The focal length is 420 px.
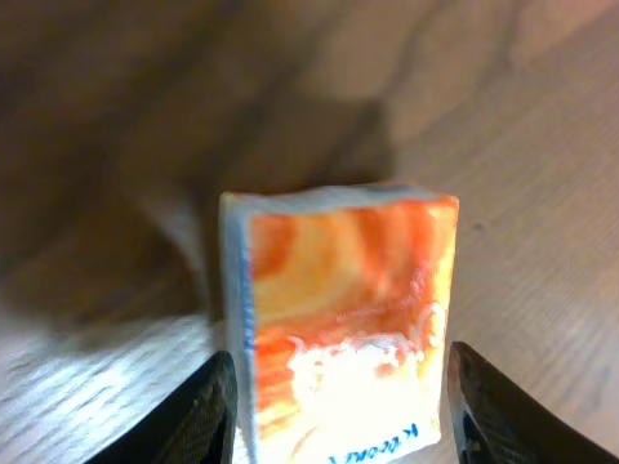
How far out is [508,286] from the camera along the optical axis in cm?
15.5

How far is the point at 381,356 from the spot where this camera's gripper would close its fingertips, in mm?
13

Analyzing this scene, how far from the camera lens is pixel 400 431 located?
0.105 meters

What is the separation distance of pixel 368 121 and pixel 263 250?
52 millimetres

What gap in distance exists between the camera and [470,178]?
135 millimetres

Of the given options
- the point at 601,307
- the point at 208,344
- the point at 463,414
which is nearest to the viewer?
the point at 463,414

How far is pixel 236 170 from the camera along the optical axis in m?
0.104

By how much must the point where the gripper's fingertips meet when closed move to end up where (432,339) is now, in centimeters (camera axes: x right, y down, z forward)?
(2.5, -0.8, 0.7)

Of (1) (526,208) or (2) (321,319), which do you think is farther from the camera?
(1) (526,208)

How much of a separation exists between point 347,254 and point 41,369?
7.4 centimetres

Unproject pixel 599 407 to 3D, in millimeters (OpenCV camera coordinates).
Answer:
(150, 91, 207)

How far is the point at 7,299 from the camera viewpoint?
91 millimetres

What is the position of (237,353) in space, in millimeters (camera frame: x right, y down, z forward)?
(-16, 28, 97)

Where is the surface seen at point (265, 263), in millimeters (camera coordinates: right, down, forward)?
(-9, 6, 86)

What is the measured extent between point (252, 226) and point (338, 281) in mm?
23

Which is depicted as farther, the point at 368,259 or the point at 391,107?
the point at 391,107

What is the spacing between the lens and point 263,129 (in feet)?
0.342

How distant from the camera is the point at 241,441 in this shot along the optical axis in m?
0.113

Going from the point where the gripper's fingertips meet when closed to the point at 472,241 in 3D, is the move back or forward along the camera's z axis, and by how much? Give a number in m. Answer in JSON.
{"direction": "forward", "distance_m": 0.047}

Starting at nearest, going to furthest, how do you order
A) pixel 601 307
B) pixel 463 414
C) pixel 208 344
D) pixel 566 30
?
pixel 463 414, pixel 208 344, pixel 566 30, pixel 601 307

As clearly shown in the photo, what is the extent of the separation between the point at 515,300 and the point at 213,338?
11.6 centimetres

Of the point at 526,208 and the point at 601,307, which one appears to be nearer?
the point at 526,208

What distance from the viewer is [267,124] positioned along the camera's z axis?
0.104 meters

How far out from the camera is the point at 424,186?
128mm

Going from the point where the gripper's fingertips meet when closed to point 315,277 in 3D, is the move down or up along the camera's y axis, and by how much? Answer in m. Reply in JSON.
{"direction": "up", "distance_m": 0.025}

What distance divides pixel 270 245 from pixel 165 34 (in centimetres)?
5.1

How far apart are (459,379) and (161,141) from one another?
8.3cm
